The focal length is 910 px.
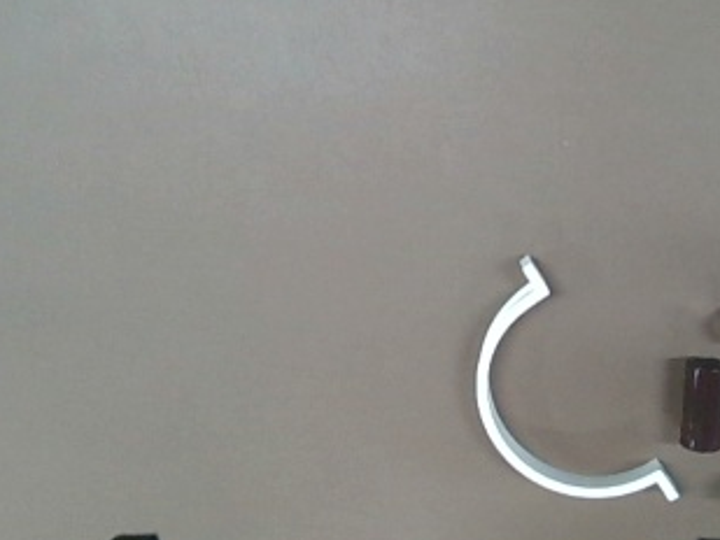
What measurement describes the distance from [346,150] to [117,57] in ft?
0.570

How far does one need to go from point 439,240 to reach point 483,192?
0.153 ft

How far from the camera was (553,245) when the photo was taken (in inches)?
24.41

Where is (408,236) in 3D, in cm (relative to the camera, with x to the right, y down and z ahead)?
(3.6, -2.4, 64.0)

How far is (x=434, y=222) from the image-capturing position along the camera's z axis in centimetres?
63.4

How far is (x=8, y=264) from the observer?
0.703m

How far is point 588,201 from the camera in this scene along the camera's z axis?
61.0 cm

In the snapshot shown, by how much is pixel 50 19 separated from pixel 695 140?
0.458 metres

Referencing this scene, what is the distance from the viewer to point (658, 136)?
0.593 metres

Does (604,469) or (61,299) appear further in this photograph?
(61,299)

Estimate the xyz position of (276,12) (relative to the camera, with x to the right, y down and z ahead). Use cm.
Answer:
(-5.6, -17.7, 63.1)

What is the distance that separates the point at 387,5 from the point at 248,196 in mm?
166

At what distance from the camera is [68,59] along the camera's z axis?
666 mm

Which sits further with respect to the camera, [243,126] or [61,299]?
[61,299]

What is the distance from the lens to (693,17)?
575 mm

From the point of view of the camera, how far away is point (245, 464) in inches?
27.36

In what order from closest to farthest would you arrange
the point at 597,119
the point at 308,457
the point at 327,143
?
the point at 597,119, the point at 327,143, the point at 308,457

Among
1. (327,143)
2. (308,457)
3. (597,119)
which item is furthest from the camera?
(308,457)

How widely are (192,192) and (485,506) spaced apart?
0.312 meters

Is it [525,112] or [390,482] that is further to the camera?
[390,482]

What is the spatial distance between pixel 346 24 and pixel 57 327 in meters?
0.310

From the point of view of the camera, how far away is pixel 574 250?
2.027 ft

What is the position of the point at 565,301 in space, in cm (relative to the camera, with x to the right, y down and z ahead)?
(14.5, 2.2, 62.5)
